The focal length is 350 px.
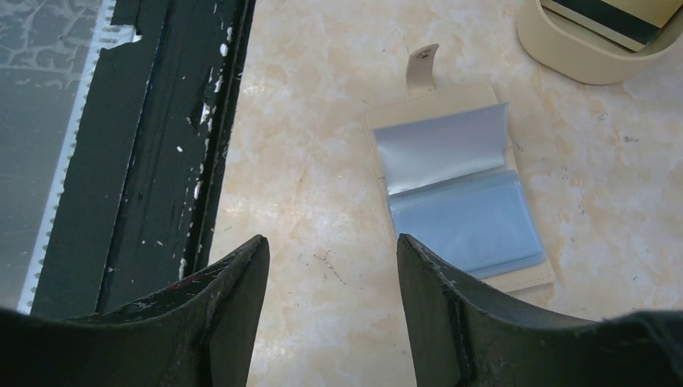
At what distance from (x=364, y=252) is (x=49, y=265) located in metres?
0.252

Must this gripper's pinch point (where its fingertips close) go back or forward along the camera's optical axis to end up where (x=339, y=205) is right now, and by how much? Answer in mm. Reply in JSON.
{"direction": "forward", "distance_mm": 121}

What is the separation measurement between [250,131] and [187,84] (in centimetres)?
7.3

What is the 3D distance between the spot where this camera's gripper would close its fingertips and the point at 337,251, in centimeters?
11.6

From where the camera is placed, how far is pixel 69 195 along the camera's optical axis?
285mm

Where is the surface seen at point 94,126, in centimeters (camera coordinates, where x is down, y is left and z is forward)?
(-5.9, 21.1, 29.4)

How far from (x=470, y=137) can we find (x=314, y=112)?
12.4cm

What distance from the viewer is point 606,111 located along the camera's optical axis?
26.4 centimetres

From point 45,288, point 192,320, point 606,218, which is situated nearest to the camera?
point 192,320

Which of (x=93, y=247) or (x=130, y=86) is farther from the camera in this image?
(x=130, y=86)

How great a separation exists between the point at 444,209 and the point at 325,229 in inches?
3.53

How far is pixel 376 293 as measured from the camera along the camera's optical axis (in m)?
0.255

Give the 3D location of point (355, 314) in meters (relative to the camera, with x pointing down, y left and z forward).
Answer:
(0.086, -0.010, 0.254)

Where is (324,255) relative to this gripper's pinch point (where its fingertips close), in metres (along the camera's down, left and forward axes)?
(0.025, 0.009, 0.115)

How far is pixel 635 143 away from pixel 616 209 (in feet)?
0.176

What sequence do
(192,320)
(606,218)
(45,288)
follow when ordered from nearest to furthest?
(192,320)
(606,218)
(45,288)

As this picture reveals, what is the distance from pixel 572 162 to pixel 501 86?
3.10 inches

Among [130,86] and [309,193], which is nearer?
[309,193]

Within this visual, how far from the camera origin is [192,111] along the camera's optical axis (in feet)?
0.963

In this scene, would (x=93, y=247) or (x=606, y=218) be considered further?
(x=93, y=247)

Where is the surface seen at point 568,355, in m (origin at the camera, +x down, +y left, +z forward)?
(0.021, -0.030, 0.045)

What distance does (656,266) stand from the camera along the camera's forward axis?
242 millimetres

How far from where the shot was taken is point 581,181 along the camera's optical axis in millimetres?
257

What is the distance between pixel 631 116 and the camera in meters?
0.262

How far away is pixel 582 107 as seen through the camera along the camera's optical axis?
0.874 feet

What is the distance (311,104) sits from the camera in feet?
0.944

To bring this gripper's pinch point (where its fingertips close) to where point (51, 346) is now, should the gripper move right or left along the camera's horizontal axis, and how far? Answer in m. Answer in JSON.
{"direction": "left", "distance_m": 0.030}
